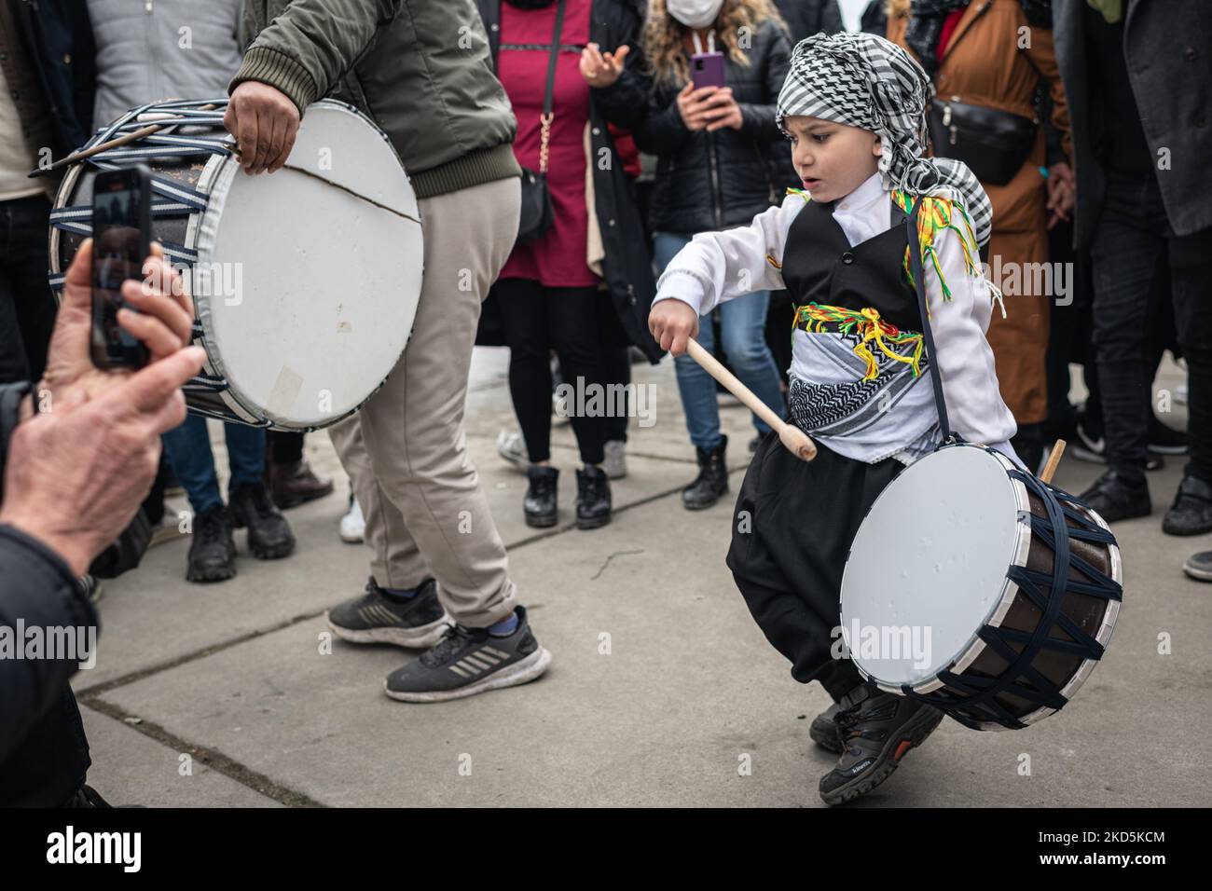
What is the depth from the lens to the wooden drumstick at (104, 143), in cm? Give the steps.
Edge pixels: (32, 172), (224, 110)
Physical size across the line of sight ≈ 36.7 cm
Size in pixels = √((224 − 32)² + (172 − 110)²) = 202 px
Focal length ≈ 1200 px
Distance = focal length × physical size / size in pixels = 1200 × 36.7 / 202 = 218.0 cm
